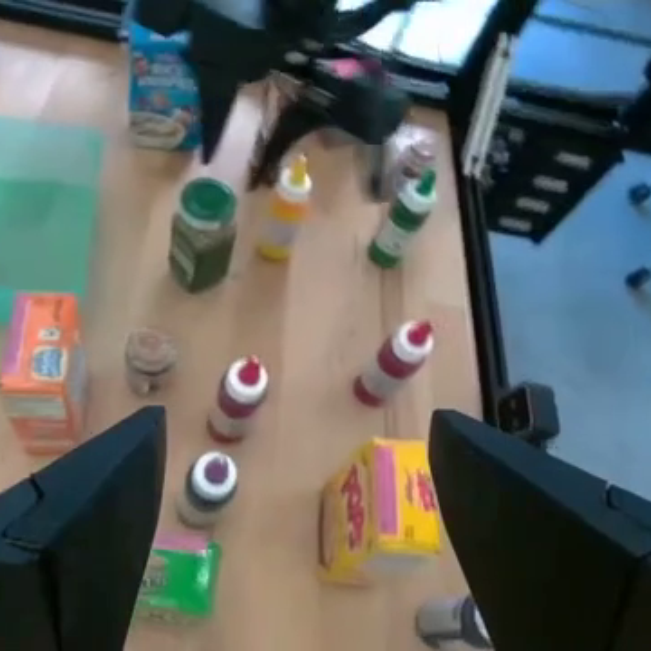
In this image, is the orange carton @ (42, 382) less than 20 centimeters from the tips of the fingers?
A) No
B) Yes
A
What's the vertical misalignment between the gripper heading and the small squeeze bottle @ (295, 183), seen in the wrist cam? Answer in centimetres.
up: 0.4 centimeters
If the end effector travels 30 centimeters straight along where it's pointed, does it stop short of the small squeeze bottle @ (295, 183)?
A) Yes
B) No
A
